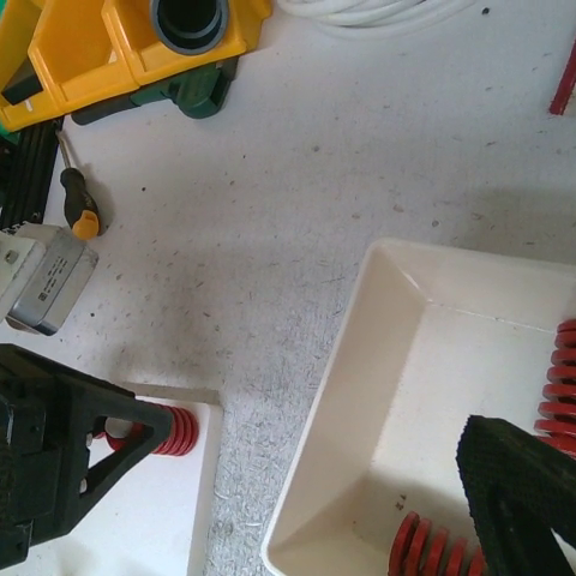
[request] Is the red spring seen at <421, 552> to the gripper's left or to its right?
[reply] Easy: right.
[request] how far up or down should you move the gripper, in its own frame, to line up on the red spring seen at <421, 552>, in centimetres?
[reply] It's 11.3 centimetres down in the gripper's frame.
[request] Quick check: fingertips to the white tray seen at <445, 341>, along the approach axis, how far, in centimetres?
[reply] 12.9 centimetres along the approach axis.
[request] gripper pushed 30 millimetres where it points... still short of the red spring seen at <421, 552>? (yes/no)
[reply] yes
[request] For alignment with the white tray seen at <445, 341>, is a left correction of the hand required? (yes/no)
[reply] no
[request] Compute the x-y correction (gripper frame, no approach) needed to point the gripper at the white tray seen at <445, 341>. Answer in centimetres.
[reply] Go 11.0 centimetres right and 5.8 centimetres down.
